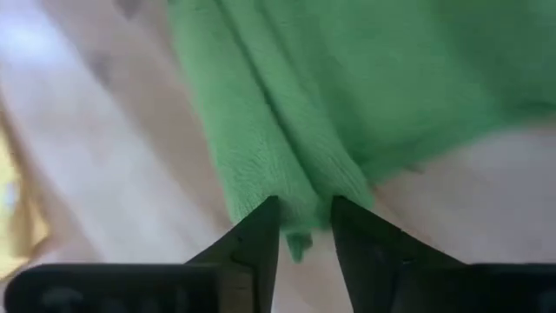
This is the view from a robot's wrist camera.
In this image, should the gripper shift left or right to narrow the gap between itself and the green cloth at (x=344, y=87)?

Right

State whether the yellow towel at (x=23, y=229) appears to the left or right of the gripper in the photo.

Left

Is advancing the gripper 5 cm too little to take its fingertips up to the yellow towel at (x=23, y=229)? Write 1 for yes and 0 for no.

1

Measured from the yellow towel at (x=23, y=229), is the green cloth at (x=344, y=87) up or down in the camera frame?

Up

